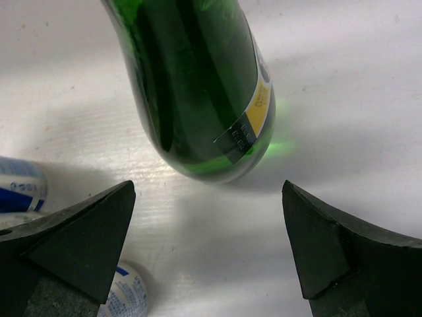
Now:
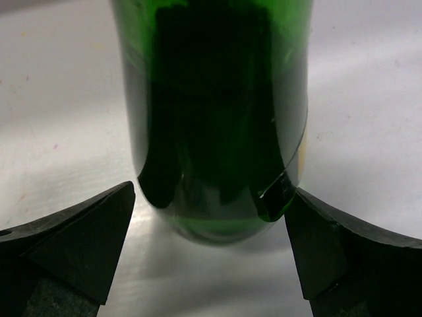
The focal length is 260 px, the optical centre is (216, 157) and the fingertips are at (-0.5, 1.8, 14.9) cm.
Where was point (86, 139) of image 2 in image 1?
[98, 81]
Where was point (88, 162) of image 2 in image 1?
[99, 102]
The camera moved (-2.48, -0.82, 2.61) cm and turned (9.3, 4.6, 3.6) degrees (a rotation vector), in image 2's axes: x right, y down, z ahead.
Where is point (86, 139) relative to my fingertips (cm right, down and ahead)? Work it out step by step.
Match in image 1: (98, 81)
Lens distortion: small
Without the rotation = (98, 81) rotated by (-9.3, -4.6, -3.6) degrees = (73, 131)
Shift in x = 73 - 86 = -13 px
Pixels from centre = 73 - 216 = -143 px
Depth = (focal length * move right - pixels from centre * move ahead) / shift = (260 * (-2.48) - (-143) * 2.61) / (-13) = (-644.8 - (-373.23)) / (-13) = -271.57 / (-13) = 20.9 cm
Right of the camera = (x - centre x) * depth / focal length = (86 - 216) * 20.9 / 260 = -10.4 cm
Down from the camera = (y - centre y) * depth / focal length = (139 - 157) * 20.9 / 260 = -1.4 cm
Offset = (right, down, depth) - fingertips = (-10.4, -1.4, 20.9) - (-0.5, 1.8, 14.9) = (-9.9, -3.2, 6.0) cm
If I closed now, would that point be between the fingertips? no
